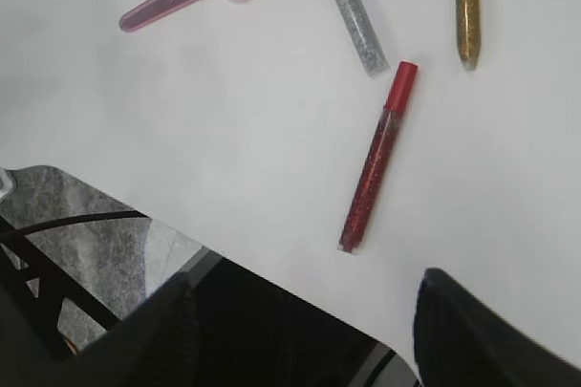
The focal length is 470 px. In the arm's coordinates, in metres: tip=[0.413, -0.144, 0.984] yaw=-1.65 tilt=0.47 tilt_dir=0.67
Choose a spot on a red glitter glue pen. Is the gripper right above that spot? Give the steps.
Red glitter glue pen: pixel (375, 159)
Going straight down, the gripper lands at: (396, 198)
Gap right in the picture ≈ -0.013 m
Gap up in the picture ≈ 0.027 m
Picture right, in the arm's axes = (cos(yaw), sin(yaw)) = (cos(-1.65), sin(-1.65)) = (-0.079, -0.997)
Picture up, in the arm's axes = (-sin(yaw), cos(yaw)) = (0.997, -0.079)
Move = gap right · picture right + gap up · picture up = -0.013 · (-0.079, -0.997) + 0.027 · (0.997, -0.079) = (0.028, 0.011) m
Target = tip + move = (0.413, -0.144) + (0.028, 0.011) = (0.441, -0.133) m
Distance to move = √(0.028² + 0.011²) = 0.030 m
Lined up (within 0.02 m)? 0.030 ≥ 0.02, so no
